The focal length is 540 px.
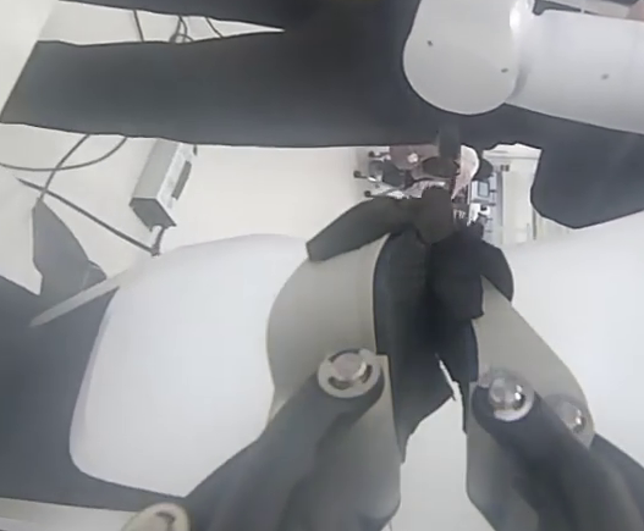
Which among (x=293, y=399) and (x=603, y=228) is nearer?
(x=293, y=399)

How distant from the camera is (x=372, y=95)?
0.838 meters

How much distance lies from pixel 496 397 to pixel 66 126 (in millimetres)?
1189

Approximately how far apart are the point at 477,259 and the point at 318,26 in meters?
0.825

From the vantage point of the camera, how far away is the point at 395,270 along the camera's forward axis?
0.120 meters

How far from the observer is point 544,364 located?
9.4 centimetres

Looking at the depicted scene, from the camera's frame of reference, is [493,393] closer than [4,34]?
Yes

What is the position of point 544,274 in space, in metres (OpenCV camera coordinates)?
(0.145, 0.005, 0.326)

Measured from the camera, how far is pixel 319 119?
2.965ft

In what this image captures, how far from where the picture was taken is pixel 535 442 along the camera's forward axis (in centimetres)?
7.8

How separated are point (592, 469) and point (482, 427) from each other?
0.018 m

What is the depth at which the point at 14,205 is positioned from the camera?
817mm

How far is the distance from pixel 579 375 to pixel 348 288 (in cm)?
22.3

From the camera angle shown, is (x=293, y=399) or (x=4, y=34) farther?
(x=4, y=34)

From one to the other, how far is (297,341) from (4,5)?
34.6cm

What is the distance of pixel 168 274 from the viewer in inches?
16.69

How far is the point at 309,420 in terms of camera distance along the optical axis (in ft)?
0.295

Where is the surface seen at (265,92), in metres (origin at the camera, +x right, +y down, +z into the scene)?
(-0.076, -0.281, 0.910)

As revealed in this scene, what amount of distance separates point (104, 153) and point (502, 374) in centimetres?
155.8

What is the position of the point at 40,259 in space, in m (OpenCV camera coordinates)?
(-0.360, -0.010, 0.844)

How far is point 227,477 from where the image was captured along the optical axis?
86 mm
